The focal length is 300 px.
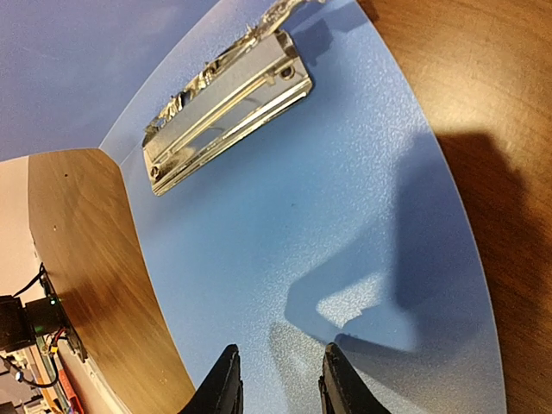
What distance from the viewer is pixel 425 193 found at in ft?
0.252

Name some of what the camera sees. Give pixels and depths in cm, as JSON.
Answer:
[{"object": "flat panel", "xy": [285, 224], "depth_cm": 10.4}, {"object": "clip", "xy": [226, 95], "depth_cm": 9.9}]

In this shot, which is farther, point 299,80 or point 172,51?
point 172,51

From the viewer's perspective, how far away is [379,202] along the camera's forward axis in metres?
0.084

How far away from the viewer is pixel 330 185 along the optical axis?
0.303ft

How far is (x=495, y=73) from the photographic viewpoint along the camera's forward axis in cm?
6.1

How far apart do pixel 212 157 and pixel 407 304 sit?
92 mm

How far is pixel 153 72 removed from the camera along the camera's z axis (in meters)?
0.126

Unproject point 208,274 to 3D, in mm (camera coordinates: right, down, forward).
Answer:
(-32, 32, 131)

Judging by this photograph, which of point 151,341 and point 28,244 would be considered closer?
point 151,341

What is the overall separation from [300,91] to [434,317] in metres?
0.084

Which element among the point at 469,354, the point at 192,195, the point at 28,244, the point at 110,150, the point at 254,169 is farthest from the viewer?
the point at 28,244

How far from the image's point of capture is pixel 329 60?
0.088 meters

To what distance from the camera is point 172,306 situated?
152 mm

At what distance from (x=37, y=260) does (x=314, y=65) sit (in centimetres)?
70.6

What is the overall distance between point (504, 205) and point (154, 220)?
0.155m

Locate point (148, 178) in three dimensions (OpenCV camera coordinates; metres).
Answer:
(-0.069, -0.015, 0.148)

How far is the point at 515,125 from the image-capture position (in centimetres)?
6.0
